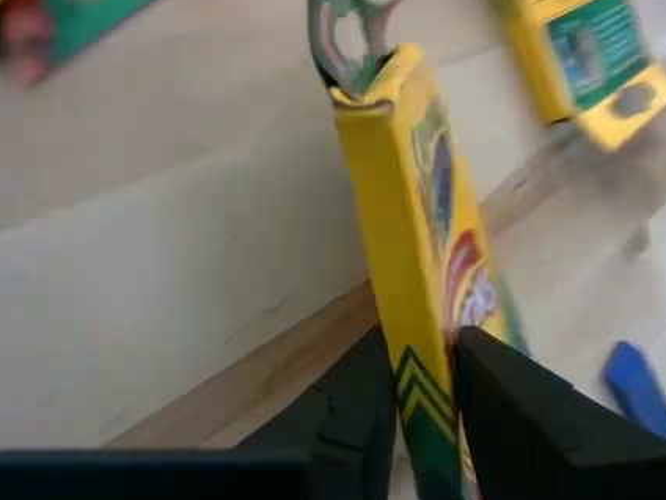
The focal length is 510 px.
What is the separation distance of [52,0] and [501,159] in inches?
5.02

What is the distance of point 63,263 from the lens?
102 millimetres

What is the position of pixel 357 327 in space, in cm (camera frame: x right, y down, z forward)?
(0.7, 2.0, 13.2)

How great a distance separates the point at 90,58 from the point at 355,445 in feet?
0.309

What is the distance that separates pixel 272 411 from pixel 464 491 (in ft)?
0.162

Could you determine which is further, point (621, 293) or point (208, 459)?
point (621, 293)

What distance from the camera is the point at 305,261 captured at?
0.415 ft

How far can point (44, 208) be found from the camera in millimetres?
102

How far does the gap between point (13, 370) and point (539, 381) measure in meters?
0.091

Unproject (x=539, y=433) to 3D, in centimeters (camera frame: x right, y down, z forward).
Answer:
(2.6, 2.3, 6.1)

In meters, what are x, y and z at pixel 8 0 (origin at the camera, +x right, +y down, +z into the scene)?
(-0.061, -0.047, 0.102)

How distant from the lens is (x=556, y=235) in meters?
0.174

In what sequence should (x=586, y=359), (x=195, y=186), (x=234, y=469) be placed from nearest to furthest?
(x=234, y=469) < (x=195, y=186) < (x=586, y=359)

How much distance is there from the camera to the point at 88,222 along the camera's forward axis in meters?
0.105

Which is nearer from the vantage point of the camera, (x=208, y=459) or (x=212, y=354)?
(x=208, y=459)

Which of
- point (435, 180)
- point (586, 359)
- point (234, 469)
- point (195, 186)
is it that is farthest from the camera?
point (586, 359)

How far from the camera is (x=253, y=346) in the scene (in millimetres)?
118

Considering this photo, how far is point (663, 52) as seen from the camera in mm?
227

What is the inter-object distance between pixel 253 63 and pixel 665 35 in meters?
0.215

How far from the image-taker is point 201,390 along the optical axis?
0.112 meters

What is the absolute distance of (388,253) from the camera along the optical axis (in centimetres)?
7.9

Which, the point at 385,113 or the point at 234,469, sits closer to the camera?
the point at 234,469

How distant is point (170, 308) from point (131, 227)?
19 mm
